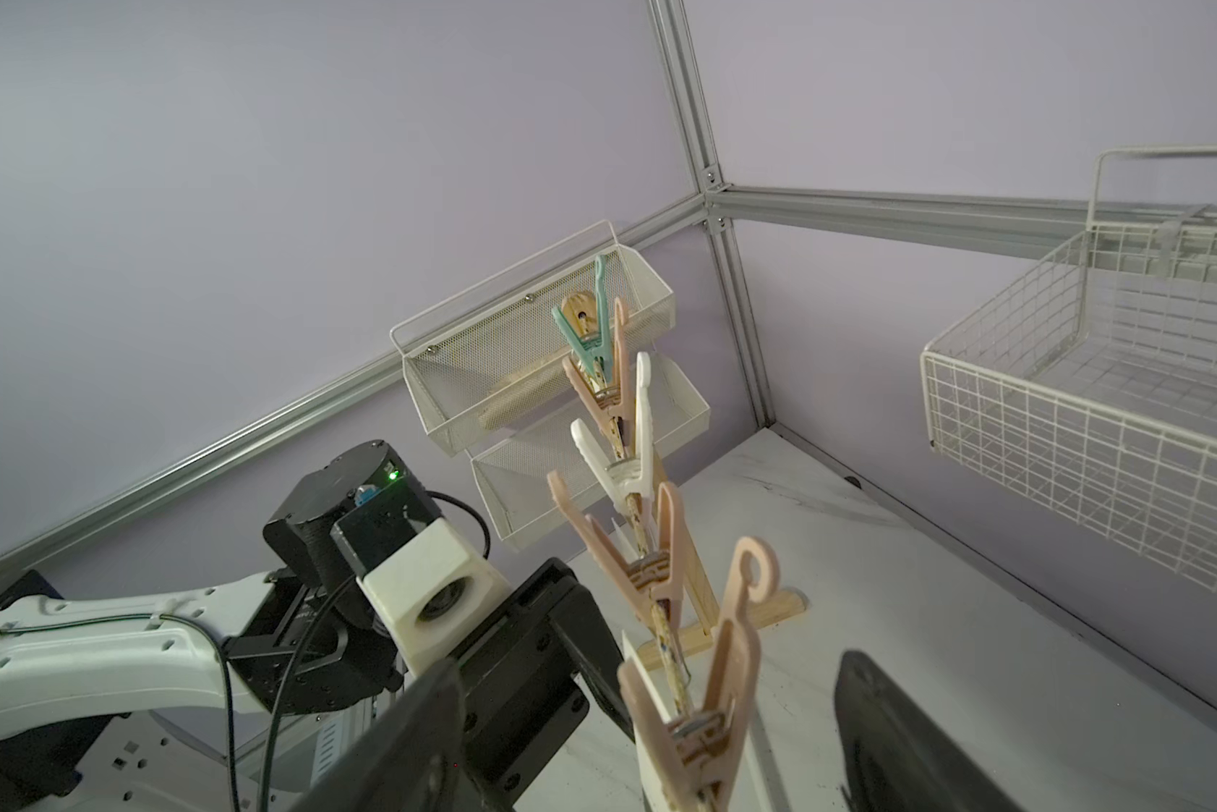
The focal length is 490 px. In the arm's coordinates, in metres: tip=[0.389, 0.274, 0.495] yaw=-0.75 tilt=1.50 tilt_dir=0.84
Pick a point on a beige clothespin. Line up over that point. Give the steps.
Beige clothespin: at (691, 747)
Going straight down, the gripper lands at: (706, 808)
Error right in the image ≈ -0.002 m
Error up in the image ≈ 0.011 m
Image right, in the arm's axes = (cos(yaw), sin(yaw)) = (cos(-0.75), sin(-0.75)) = (0.732, -0.682)
Image up, in the arm's axes = (-sin(yaw), cos(yaw)) = (0.682, 0.732)
Move = error right × image right + error up × image up = -0.002 × (0.732, -0.682) + 0.011 × (0.682, 0.732) = (0.006, 0.009) m
Target = tip + move = (0.389, 0.274) + (0.006, 0.009) = (0.395, 0.283) m
Distance to move = √(0.006² + 0.009²) = 0.011 m
Lined up already (within 0.02 m)? 0.011 < 0.02, so yes
